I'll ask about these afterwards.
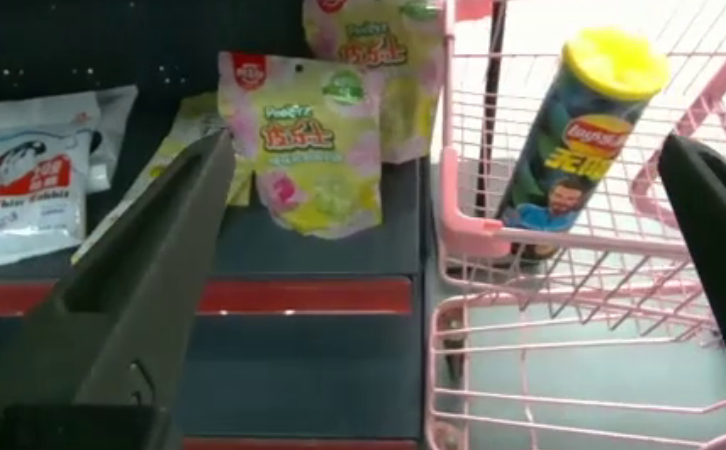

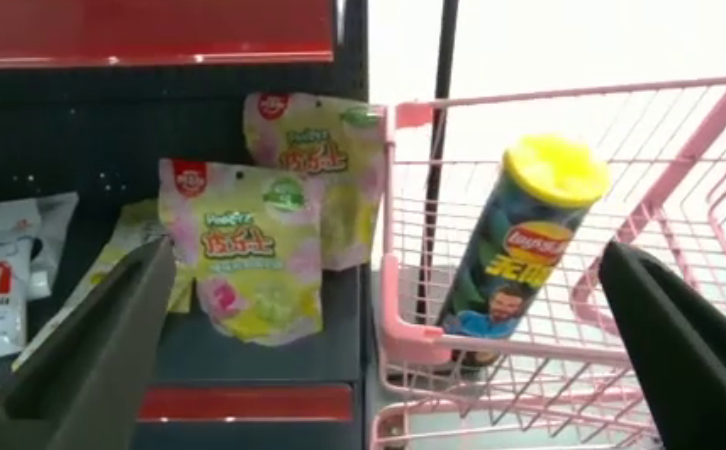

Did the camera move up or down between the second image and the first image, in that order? Down.
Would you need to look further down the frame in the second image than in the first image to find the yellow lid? Yes.
